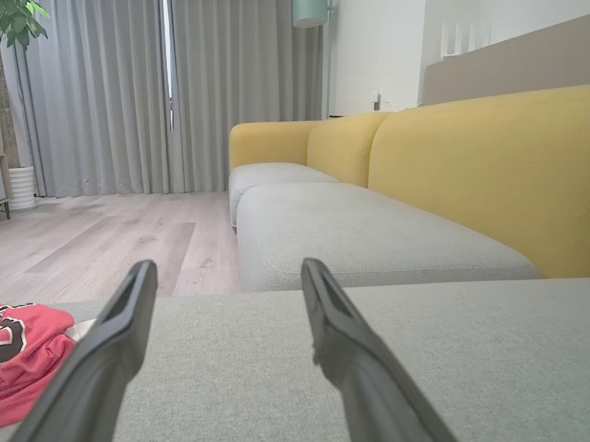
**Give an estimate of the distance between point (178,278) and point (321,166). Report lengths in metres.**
About 1.35 m

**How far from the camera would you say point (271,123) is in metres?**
About 2.94 m

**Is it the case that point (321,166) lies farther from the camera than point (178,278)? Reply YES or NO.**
YES

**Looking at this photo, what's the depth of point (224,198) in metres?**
About 3.33 m

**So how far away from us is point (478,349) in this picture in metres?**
About 0.37 m

